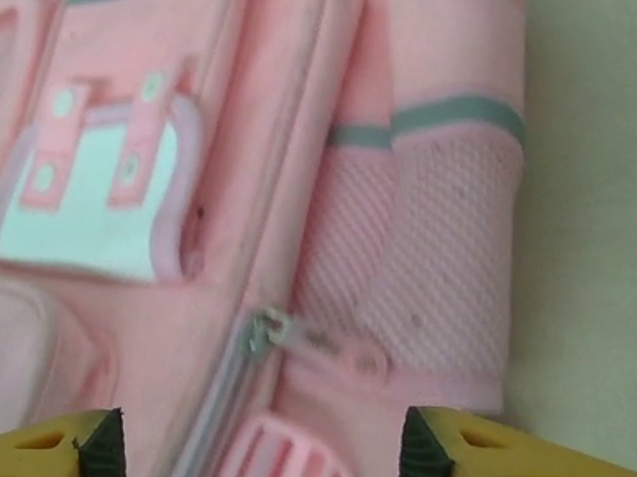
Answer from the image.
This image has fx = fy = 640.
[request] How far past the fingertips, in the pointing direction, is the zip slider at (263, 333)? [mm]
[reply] 85 millimeters
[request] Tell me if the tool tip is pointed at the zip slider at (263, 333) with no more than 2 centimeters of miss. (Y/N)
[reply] N
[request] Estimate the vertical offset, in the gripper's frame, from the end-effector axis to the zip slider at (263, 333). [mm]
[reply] 43 millimeters down
